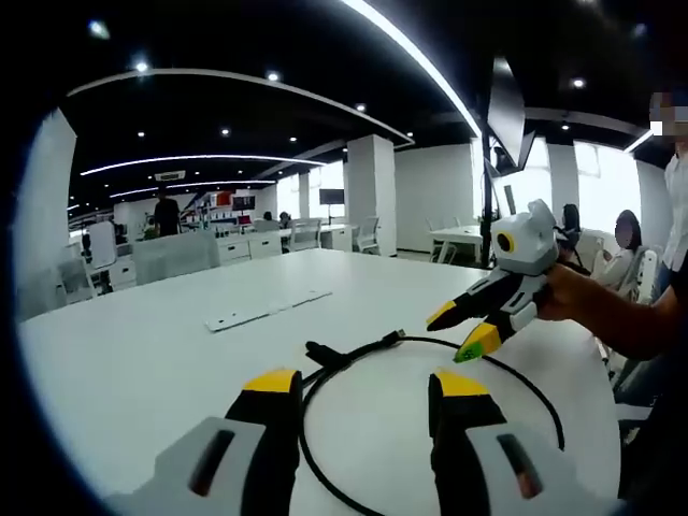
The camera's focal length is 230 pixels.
closer to viewer the surface at (246, 143) vs the surface at (241, 133): The surface at (241, 133).
farther object (the surface at (301, 257) | the surface at (479, 242)): The surface at (479, 242).
measured depth of the surface at (363, 243): 3.65 meters.
depth reading for the surface at (423, 169): 4.83 meters.
range to the surface at (215, 354): 0.26 meters.
line length the surface at (241, 133) to the surface at (301, 257): 4.05 meters.
the surface at (246, 143) / the surface at (479, 242) distance: 4.79 meters.
